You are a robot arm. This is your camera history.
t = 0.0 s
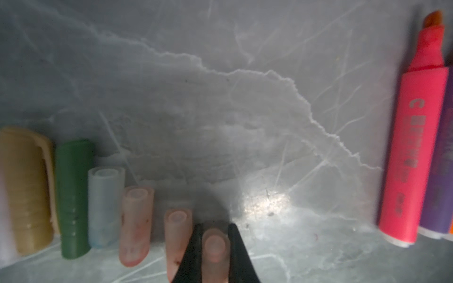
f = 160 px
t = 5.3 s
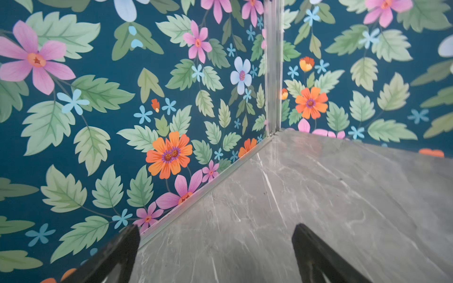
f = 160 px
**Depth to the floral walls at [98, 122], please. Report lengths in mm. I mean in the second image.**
245 millimeters

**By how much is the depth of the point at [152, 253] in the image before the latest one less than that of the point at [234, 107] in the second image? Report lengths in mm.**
341 millimeters

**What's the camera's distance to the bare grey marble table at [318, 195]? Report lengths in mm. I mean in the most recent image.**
271 millimeters

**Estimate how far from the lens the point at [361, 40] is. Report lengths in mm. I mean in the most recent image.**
344 millimeters

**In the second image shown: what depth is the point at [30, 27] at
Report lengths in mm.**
182 millimeters

